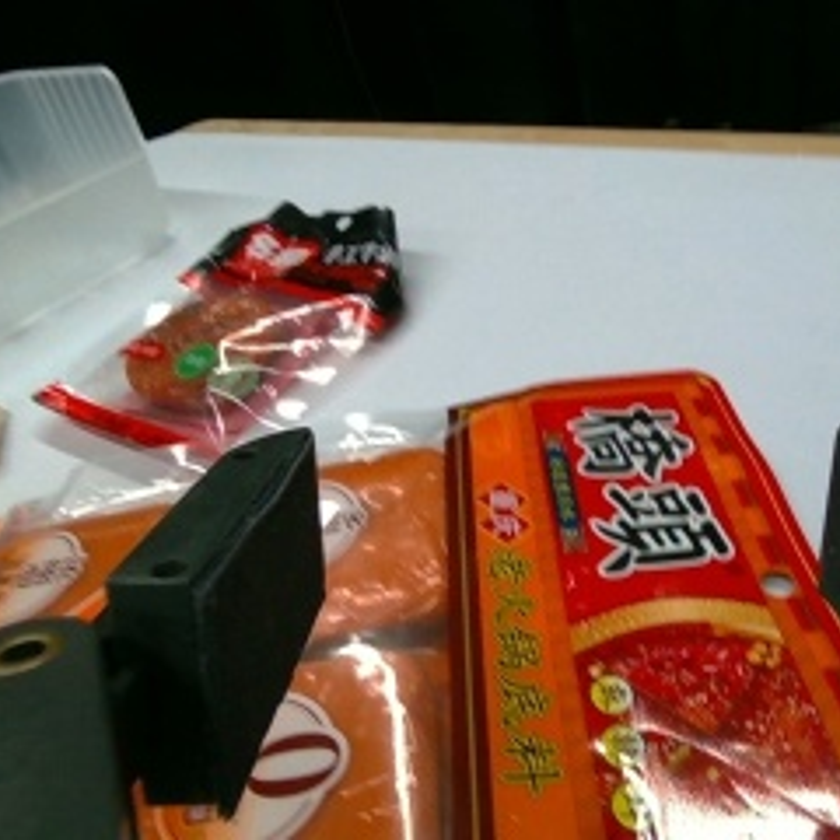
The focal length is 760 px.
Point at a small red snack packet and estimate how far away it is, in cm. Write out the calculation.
Position in the image: (288, 299)
Endpoints: (128, 439), (394, 218)
Apparent size = √((394 - 128)² + (439 - 218)²) = 346 px
Actual size ≈ 14.5 cm
Distance from the camera = focal length · actual size / apparent size = 760 · 14.5 / 346 = 31.8 cm
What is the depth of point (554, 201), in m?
0.387
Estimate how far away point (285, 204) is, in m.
0.373
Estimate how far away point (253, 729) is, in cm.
7.6
